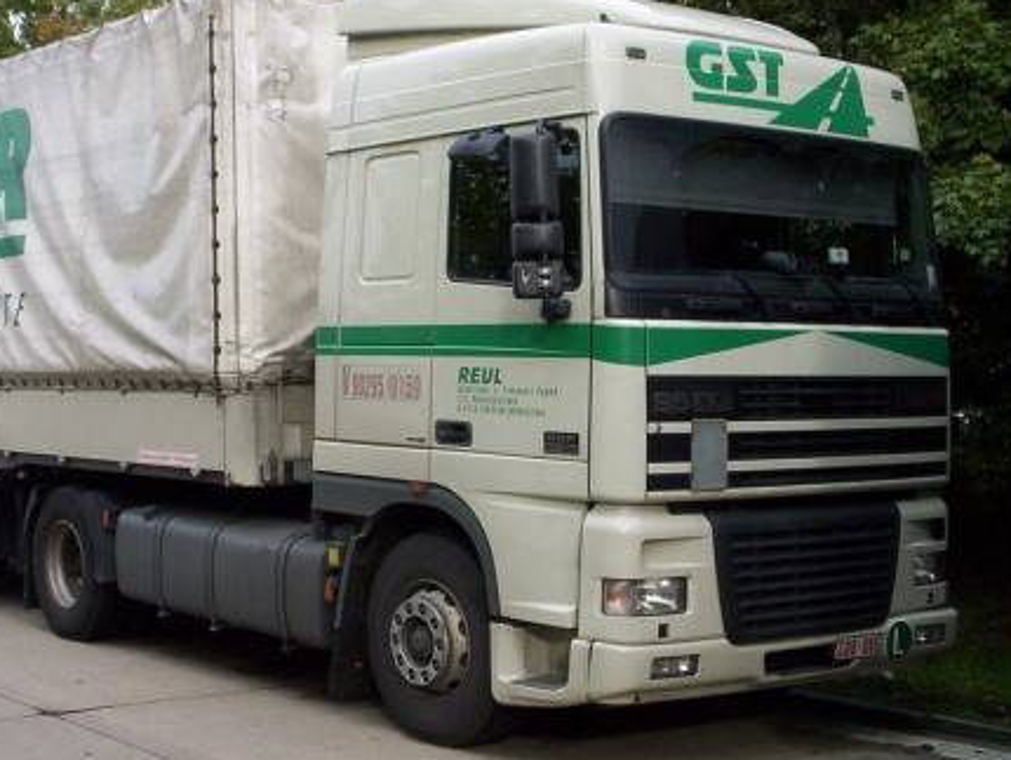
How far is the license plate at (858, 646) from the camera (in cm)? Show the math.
Edge pixels: (832, 651), (885, 643)
Real size ~ 25.0 cm
Size in pixels = sqrt((885 - 832)**2 + (651 - 643)**2) = 54 px
Focal length ~ 1650 px
Depth = focal length * real size / size in pixels = 1650 * 25.0 / 54 = 763.9 cm
